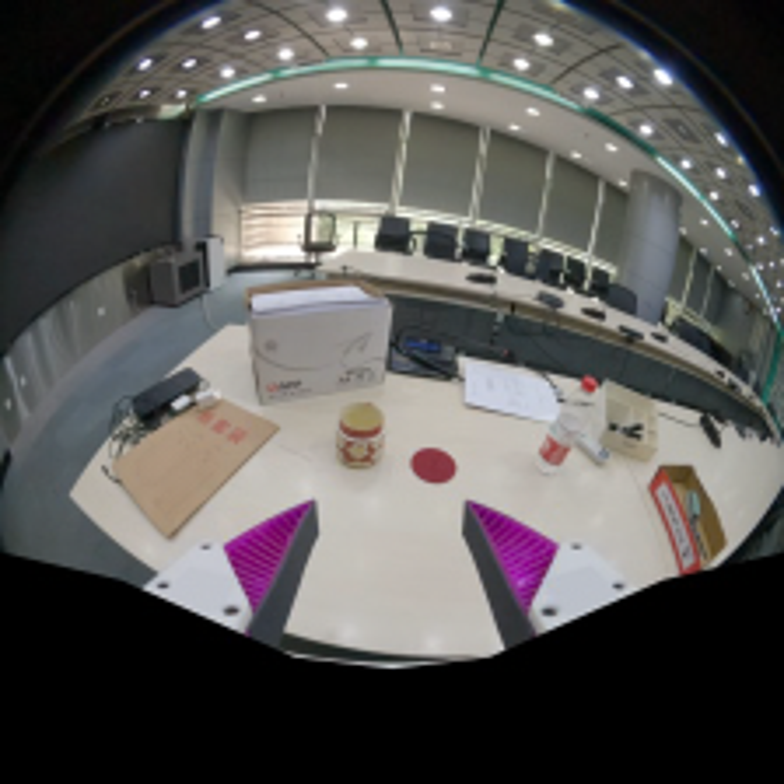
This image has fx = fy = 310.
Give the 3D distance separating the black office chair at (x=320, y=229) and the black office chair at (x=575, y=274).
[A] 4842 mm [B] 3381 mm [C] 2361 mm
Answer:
[A]
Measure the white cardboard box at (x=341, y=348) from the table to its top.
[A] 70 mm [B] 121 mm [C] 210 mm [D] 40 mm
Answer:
[C]
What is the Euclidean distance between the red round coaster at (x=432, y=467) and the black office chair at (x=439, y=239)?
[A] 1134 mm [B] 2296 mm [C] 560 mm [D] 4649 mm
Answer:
[D]
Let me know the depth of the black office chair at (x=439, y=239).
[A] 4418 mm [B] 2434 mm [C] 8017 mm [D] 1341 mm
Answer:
[A]
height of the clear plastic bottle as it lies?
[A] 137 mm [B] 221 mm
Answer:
[B]
